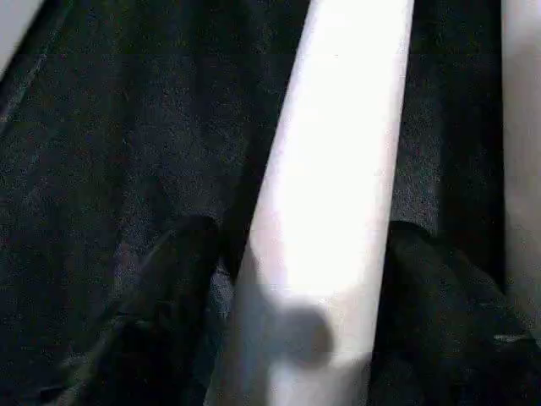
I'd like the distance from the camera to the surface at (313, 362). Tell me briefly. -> 0.074 m, roughly.
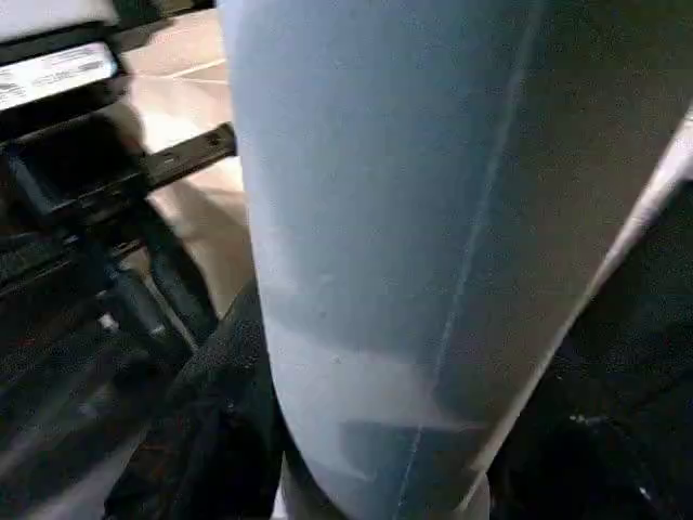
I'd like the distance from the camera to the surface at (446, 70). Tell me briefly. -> 0.038 m, roughly.
